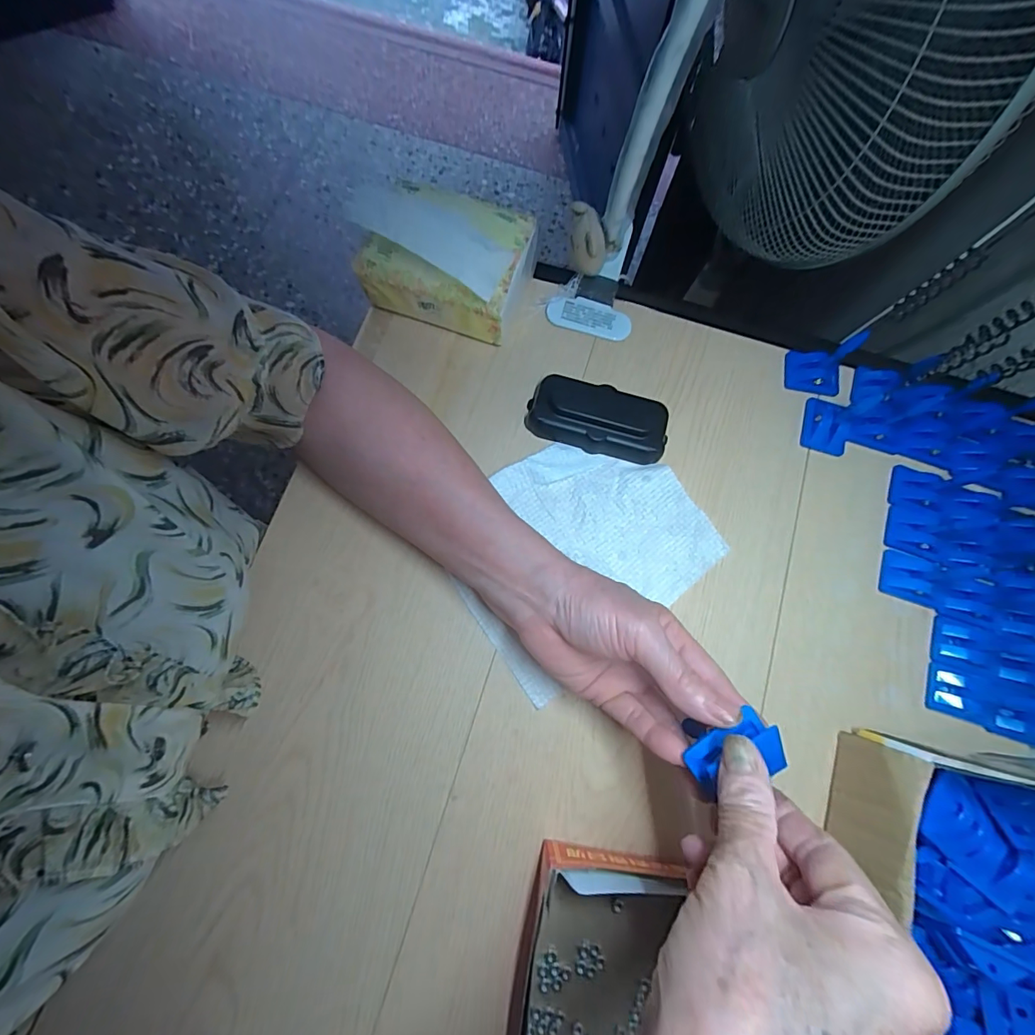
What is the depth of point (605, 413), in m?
0.35
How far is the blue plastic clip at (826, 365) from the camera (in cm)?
37.1
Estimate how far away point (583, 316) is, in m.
0.39
